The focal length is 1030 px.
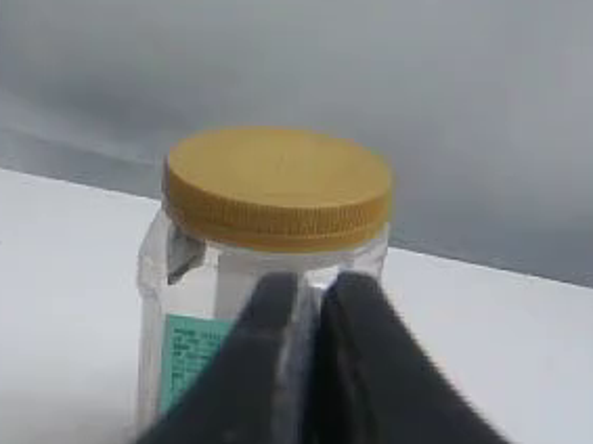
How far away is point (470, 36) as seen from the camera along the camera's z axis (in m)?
0.82

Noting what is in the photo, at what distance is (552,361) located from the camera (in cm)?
63.2

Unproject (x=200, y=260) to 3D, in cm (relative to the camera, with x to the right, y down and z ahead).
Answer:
(-3.7, 1.5, 39.7)

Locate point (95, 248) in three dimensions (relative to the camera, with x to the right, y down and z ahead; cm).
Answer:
(-13.6, 1.7, 70.3)

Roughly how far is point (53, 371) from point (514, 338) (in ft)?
0.92

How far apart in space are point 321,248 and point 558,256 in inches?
20.81

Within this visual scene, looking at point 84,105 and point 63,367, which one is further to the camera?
point 84,105

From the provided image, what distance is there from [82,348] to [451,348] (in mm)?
217

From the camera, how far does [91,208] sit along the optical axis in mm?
767

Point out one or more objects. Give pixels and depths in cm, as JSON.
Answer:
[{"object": "jar", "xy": [260, 252], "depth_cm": 38.9}]

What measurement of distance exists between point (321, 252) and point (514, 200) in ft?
1.66

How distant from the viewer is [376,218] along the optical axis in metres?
0.41

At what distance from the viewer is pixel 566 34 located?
31.47 inches

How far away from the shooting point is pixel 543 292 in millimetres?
720

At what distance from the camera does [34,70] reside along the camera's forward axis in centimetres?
93.8

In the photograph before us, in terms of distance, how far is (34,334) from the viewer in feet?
1.96

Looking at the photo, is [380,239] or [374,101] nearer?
[380,239]

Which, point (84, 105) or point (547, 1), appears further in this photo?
point (84, 105)
